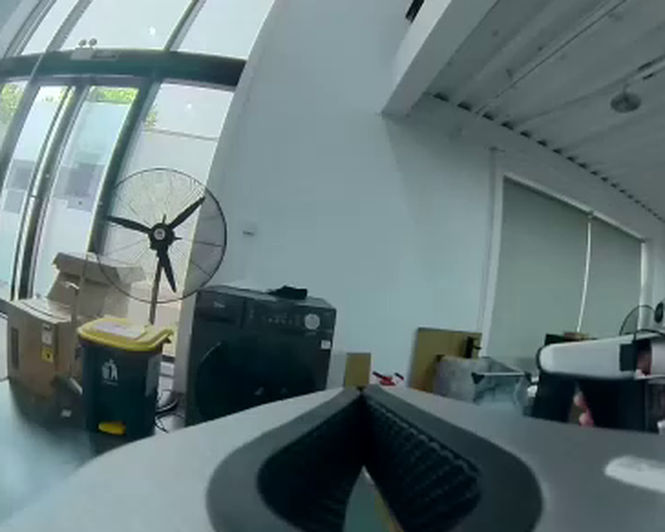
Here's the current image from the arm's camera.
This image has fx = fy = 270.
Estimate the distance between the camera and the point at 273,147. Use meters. 1.96 m
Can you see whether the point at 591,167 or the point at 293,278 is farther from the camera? the point at 591,167
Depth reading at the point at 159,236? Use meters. 1.47 m
